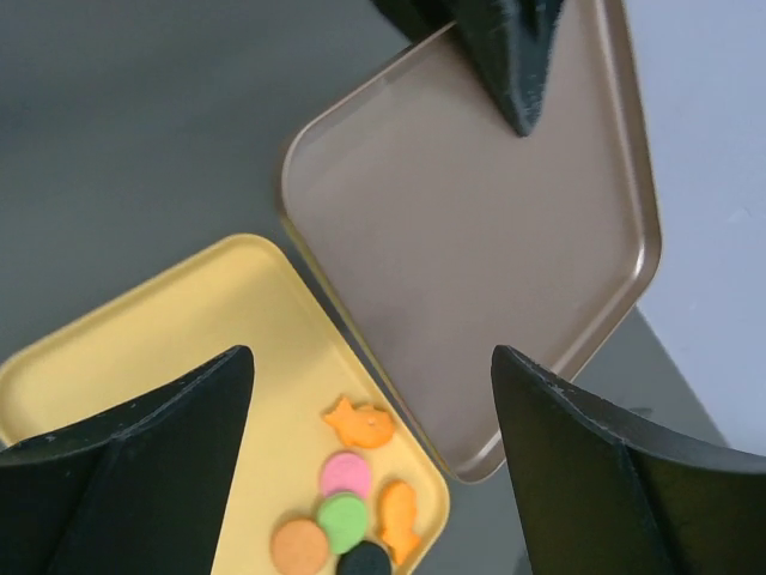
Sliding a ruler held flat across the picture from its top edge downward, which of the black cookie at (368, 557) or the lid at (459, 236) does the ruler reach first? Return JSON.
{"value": "the lid"}
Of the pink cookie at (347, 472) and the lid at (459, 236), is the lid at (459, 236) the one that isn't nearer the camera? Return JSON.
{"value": "no"}
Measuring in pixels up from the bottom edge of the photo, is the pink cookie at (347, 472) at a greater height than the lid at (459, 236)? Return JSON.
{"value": "no"}
